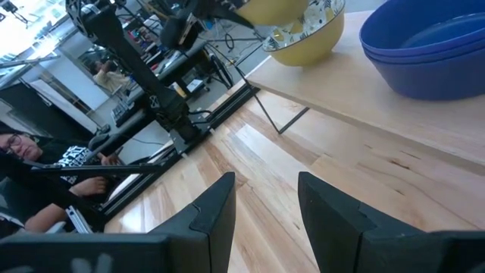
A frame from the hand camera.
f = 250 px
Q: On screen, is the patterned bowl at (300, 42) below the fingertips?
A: no
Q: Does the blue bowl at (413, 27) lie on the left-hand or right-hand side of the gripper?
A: right
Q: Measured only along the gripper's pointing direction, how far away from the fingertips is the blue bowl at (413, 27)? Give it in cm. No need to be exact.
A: 16 centimetres
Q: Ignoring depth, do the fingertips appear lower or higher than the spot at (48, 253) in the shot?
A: higher
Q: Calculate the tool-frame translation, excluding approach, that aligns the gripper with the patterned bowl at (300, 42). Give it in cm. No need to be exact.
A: right 6 centimetres, up 6 centimetres
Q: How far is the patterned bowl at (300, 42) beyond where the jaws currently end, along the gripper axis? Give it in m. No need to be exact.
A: 0.24 metres
